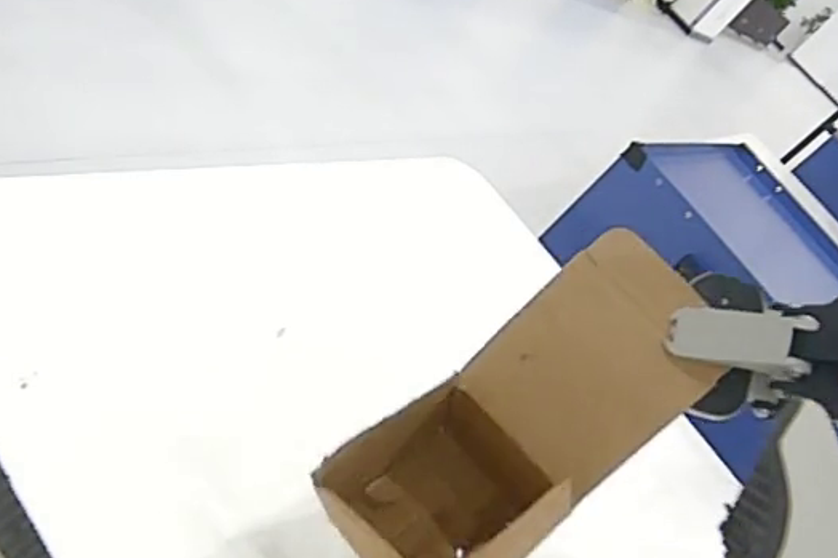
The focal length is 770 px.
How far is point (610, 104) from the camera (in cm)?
418.0
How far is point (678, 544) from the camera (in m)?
0.650
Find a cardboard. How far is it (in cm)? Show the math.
Pixel: (453, 485)
Opposite edges: (473, 358), (584, 495)
Size in pixels = sqrt((584 - 473)**2 + (495 - 358)**2) = 176 px
Physical size ~ 7.9 cm
Depth = focal length * physical size / size in pixels = 770 * 7.9 / 176 = 34.6 cm
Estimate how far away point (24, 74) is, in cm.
157.3
